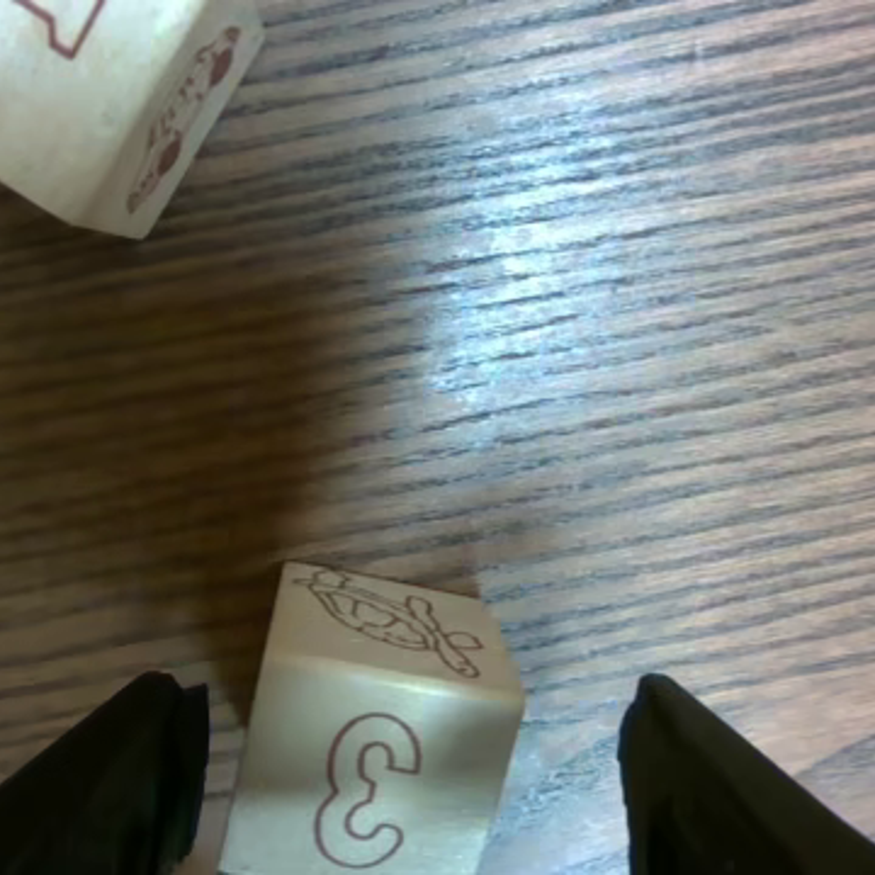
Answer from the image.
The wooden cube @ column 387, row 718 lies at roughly 0.09 m from the camera.
